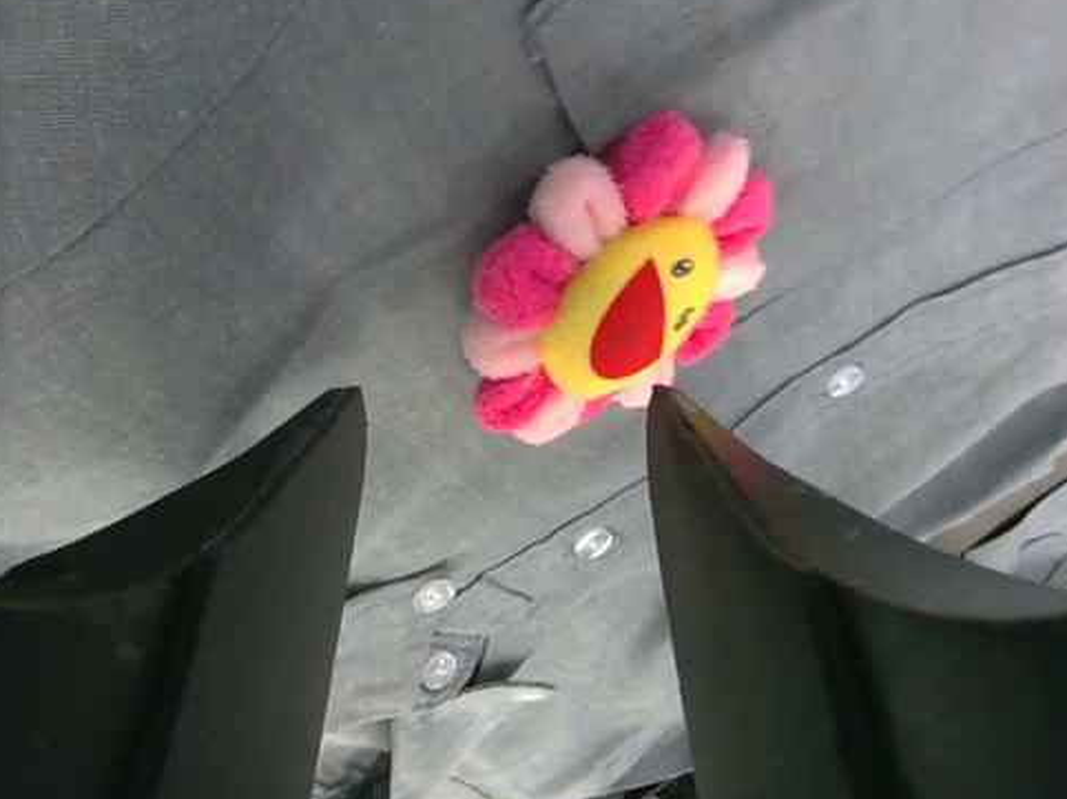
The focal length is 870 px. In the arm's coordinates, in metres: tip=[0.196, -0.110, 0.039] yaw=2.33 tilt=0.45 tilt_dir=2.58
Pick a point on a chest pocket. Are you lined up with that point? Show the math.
Chest pocket: at (837, 45)
Spot straight below the gripper: (471, 353)
Offset right in the picture ≈ 0.078 m
Offset up in the picture ≈ 0.039 m
Picture right, in the arm's axes = (cos(yaw), sin(yaw)) = (cos(2.33), sin(2.33)) = (-0.688, 0.725)
Picture up, in the arm's axes = (-sin(yaw), cos(yaw)) = (-0.725, -0.688)
Move = offset right × picture right + offset up × picture up = 0.078 × (-0.688, 0.725) + 0.039 × (-0.725, -0.688) = (-0.082, 0.030) m
New position = tip + move = (0.196, -0.110) + (-0.082, 0.030) = (0.114, -0.080) m
Length of the move = √((-0.082)² + 0.030²) = 0.087 m
Lined up (within 0.02 m)? 0.087 ≥ 0.02, so no
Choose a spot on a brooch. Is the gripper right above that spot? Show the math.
Brooch: at (623, 308)
Spot straight below the gripper: (471, 353)
Offset right in the picture ≈ 0.026 m
Offset up in the picture ≈ 0.007 m
Picture right, in the arm's axes = (cos(yaw), sin(yaw)) = (cos(2.33), sin(2.33)) = (-0.688, 0.725)
Picture up, in the arm's axes = (-sin(yaw), cos(yaw)) = (-0.725, -0.688)
Move = offset right × picture right + offset up × picture up = 0.026 × (-0.688, 0.725) + 0.007 × (-0.725, -0.688) = (-0.023, 0.014) m
New position = tip + move = (0.196, -0.110) + (-0.023, 0.014) = (0.173, -0.096) m
Length of the move = √((-0.023)² + 0.014²) = 0.027 m
Lined up (within 0.02 m)? 0.027 ≥ 0.02, so no
